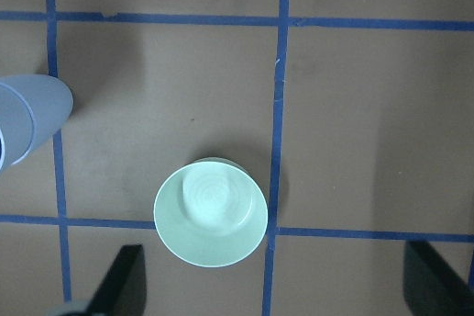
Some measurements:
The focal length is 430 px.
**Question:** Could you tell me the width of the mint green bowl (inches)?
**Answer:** 4.5

